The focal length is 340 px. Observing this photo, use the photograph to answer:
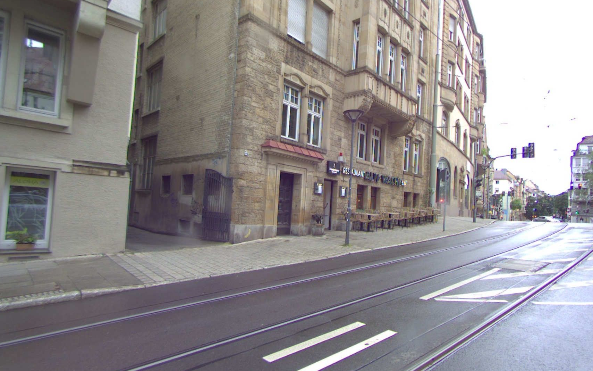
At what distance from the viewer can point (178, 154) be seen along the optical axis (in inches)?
542

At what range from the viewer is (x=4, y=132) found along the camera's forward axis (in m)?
6.91

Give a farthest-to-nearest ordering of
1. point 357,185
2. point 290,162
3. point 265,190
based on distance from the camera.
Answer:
point 357,185 → point 290,162 → point 265,190

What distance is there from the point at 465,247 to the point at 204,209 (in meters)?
8.53

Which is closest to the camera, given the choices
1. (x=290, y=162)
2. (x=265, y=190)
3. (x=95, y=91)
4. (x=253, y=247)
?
(x=95, y=91)

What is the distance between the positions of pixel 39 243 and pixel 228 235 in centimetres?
482

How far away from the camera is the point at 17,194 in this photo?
290 inches

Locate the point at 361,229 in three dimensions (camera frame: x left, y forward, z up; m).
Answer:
(-2.83, 14.95, -1.82)

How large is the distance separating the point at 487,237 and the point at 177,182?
12.2 m

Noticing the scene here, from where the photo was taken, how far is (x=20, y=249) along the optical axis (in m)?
6.96

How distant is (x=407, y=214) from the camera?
683 inches

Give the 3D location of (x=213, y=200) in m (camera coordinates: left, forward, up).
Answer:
(2.81, 11.49, -0.51)

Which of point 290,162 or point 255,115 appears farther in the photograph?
point 290,162

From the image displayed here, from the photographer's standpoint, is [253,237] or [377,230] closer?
[253,237]

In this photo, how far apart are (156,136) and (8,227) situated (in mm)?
8819

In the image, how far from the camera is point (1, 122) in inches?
271

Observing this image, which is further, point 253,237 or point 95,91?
point 253,237

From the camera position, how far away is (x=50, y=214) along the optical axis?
7.34 m

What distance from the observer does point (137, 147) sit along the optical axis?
1730 centimetres

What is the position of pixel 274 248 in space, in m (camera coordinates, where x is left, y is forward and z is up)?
(0.63, 9.68, -1.73)

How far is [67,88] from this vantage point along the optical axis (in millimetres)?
7393

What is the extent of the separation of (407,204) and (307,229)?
797 cm

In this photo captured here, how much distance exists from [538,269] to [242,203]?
7777 mm
